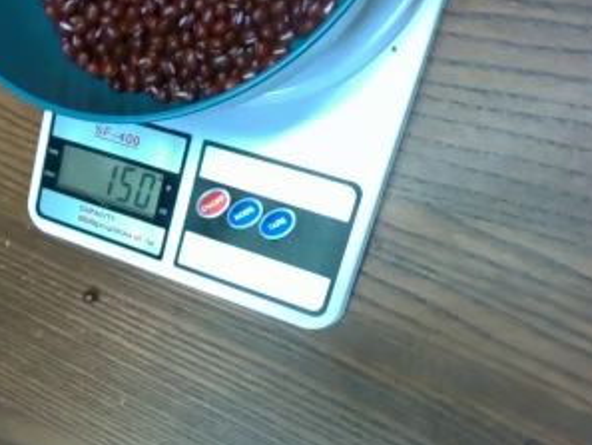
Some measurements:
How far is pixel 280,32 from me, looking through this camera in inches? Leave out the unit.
9.2
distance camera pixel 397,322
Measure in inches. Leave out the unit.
10.7
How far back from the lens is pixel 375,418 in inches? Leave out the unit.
10.8
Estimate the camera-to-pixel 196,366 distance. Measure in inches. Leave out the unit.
11.3
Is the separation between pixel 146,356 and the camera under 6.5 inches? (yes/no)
No.
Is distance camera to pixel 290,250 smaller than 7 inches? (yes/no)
No.
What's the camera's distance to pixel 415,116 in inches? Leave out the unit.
10.7
